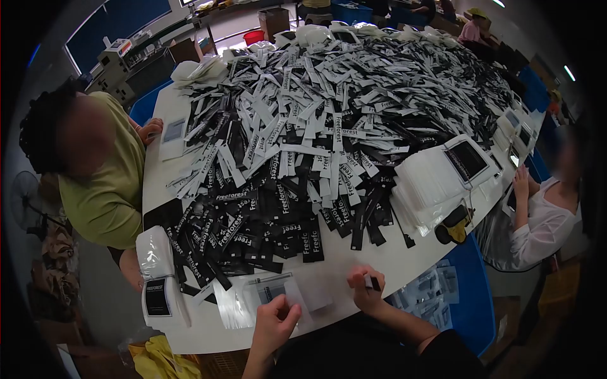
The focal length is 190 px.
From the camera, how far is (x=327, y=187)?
17.12 inches

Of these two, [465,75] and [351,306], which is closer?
[351,306]

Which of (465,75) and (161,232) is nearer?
(161,232)

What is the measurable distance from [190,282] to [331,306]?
1.092 ft

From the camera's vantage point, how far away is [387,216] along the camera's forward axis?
41.7 centimetres

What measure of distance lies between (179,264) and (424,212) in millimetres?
571

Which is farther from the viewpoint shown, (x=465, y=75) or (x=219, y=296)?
(x=465, y=75)

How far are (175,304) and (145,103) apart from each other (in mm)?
1746

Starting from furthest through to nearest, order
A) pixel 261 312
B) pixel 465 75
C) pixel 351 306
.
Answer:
pixel 465 75 > pixel 351 306 > pixel 261 312

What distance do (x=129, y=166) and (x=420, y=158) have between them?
30.48 inches

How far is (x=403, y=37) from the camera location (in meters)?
0.89

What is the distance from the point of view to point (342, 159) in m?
0.45

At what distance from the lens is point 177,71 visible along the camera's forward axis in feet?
2.19

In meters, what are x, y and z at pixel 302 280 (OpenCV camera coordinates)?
(0.005, 0.194, 0.376)

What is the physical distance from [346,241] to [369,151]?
227 millimetres

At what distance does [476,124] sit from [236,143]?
939mm

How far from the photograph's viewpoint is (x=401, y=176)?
0.33 metres

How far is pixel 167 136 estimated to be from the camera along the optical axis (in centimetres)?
56.1

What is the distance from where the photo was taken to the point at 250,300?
1.175 feet

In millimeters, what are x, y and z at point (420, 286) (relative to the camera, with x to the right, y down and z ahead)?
(531, 432, 653)

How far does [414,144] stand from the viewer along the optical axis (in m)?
0.42

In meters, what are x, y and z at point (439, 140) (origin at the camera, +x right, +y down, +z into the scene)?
(0.388, -0.136, 0.425)

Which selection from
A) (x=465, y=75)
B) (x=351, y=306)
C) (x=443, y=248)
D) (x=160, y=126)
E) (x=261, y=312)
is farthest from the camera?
(x=465, y=75)
